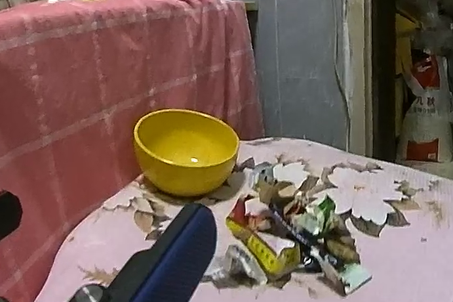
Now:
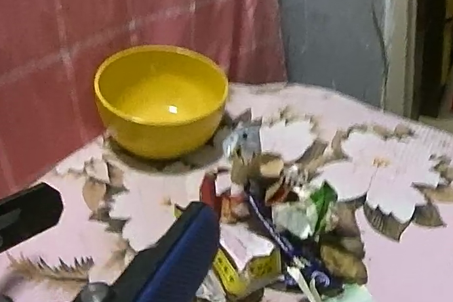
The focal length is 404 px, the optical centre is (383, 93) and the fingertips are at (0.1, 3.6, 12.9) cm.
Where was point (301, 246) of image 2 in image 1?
[314, 240]
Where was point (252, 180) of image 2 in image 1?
[273, 201]
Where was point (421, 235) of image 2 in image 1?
[394, 231]
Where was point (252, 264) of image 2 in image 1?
[284, 252]
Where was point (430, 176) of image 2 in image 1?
[395, 194]
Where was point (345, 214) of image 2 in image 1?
[340, 221]
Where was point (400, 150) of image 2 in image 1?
[372, 179]
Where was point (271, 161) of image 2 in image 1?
[286, 187]
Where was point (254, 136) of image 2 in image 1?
[269, 171]
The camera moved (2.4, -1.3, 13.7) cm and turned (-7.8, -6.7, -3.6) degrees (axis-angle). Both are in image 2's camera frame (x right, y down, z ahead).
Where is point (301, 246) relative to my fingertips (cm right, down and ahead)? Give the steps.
Same point in image 1: (314, 240)
Lens distortion: noticeable, but triangulation still works here
Without the rotation = (314, 240) rotated by (7.8, 6.7, 3.6) degrees = (357, 176)
Disparity in y = 176 - 246 = -70 px
Pixels from centre = 176 - 93 = 83 px
Depth = (focal length · move down - pixels from centre · move ahead) / disparity = (404 · (-1.3) - 83 · 13.7) / (-70) = (-525.2 - 1137.1) / (-70) = -1662.3 / (-70) = 23.7 cm
Right of the camera ≈ -5.2 cm
Down from the camera ≈ 9.6 cm
Offset = (right, down, depth) - fingertips = (-5.2, 9.6, 23.7) - (0.1, 3.6, 12.9) = (-5.3, 6.0, 10.8) cm
Would the fingertips close on that exact spot? no
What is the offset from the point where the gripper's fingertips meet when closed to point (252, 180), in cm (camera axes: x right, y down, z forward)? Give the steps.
Same point in image 1: (273, 201)
Lens distortion: small
Without the rotation = (273, 201) rotated by (7.8, 6.7, 3.6) degrees = (320, 137)
Disparity in x = 320 - 252 = 68 px
Pixels from centre = 320 - 383 = -63 px
Depth = (focal length · move right - pixels from centre · move ahead) / disparity = (404 · 2.4 - (-63) · 13.7) / 68 = (969.6 - (-863.1)) / 68 = 1832.7 / 68 = 27.0 cm
Right of the camera ≈ -9.2 cm
Down from the camera ≈ 6.1 cm
Offset = (right, down, depth) - fingertips = (-9.2, 6.1, 27.0) - (0.1, 3.6, 12.9) = (-9.3, 2.5, 14.1) cm
Would the fingertips close on that exact spot? no
